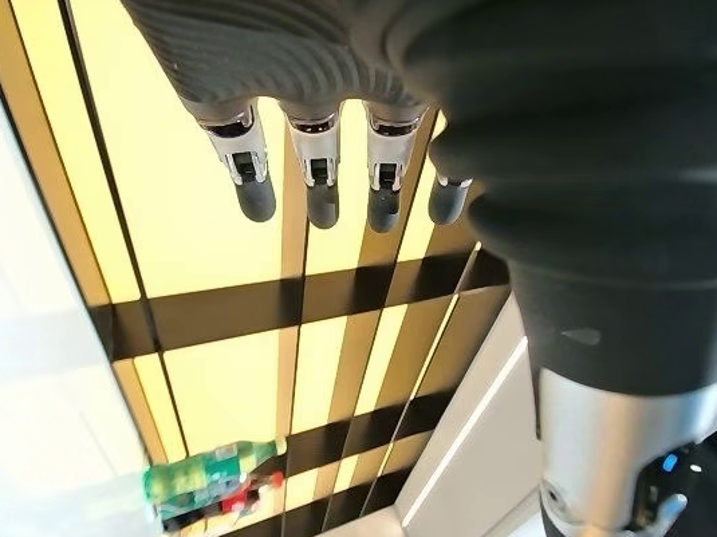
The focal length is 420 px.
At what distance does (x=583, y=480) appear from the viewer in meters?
0.081

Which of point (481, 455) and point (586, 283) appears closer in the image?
point (586, 283)

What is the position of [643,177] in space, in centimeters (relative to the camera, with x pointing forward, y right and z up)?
(4.8, 3.1, 1.0)

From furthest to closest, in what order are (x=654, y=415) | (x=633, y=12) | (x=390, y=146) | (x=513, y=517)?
(x=513, y=517), (x=390, y=146), (x=654, y=415), (x=633, y=12)

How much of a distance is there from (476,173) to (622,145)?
20mm

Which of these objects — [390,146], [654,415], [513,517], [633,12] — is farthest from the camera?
[513,517]

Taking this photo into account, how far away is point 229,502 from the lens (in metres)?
0.794

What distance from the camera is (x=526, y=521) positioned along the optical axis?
100.2cm

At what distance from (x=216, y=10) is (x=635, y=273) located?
72 mm

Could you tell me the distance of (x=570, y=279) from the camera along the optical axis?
0.193ft

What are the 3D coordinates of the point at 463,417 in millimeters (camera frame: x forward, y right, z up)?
(1142, 291, -416)

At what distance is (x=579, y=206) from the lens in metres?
0.053

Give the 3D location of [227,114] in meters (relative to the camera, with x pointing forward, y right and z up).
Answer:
(0.101, -0.031, 0.036)

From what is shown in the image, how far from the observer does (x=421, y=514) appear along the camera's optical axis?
4.704 ft

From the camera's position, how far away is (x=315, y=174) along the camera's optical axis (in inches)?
6.36

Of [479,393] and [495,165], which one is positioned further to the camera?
[479,393]

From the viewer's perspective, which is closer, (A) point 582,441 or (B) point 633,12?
(B) point 633,12

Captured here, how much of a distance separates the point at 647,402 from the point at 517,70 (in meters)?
0.052

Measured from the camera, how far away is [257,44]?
3.02 inches

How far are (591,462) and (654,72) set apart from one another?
2.63 inches

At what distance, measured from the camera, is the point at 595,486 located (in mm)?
80

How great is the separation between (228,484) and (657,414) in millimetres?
835

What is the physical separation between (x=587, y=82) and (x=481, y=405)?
1129mm
